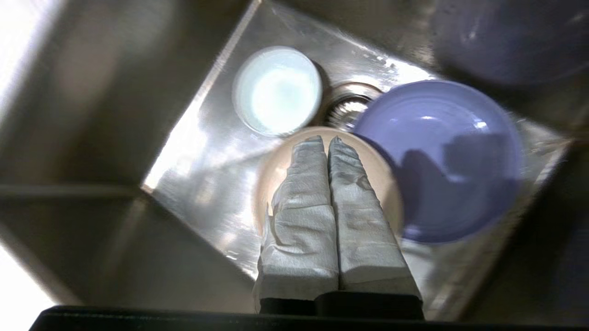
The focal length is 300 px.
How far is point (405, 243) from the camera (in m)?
0.374
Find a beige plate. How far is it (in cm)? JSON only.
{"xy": [273, 175], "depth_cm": 39.1}
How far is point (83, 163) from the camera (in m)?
0.382
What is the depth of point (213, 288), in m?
0.370
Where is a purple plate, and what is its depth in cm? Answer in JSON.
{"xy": [440, 130], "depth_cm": 36.8}
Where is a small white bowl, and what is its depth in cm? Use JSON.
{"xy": [277, 84], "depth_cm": 39.7}
